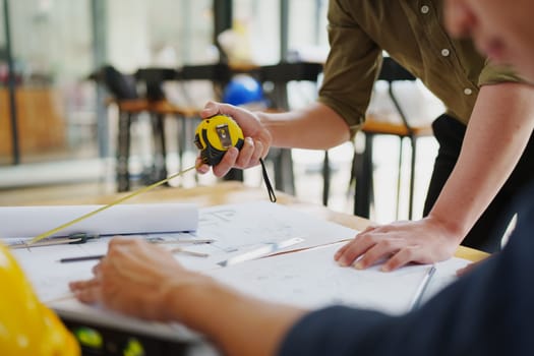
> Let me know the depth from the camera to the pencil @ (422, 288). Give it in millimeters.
1480
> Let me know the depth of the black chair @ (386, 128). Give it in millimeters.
3343
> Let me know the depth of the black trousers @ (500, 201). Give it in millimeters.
2182
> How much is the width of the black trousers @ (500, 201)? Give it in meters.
0.353
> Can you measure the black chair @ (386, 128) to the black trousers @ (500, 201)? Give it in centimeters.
119.9
